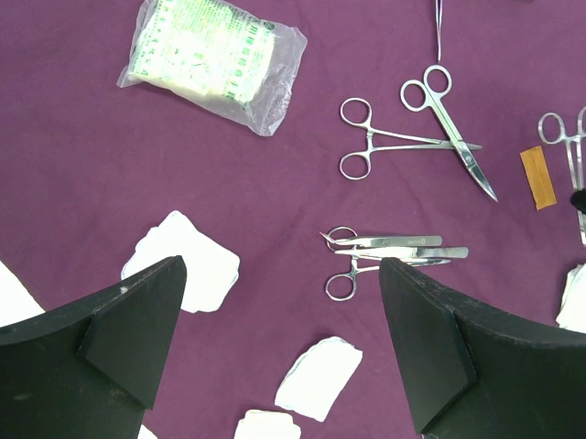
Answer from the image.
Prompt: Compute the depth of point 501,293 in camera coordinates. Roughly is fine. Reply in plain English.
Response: Depth: 35 cm.

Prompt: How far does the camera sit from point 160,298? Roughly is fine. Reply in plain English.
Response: Close to 12 cm.

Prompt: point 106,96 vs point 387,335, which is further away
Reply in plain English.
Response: Point 387,335 is further.

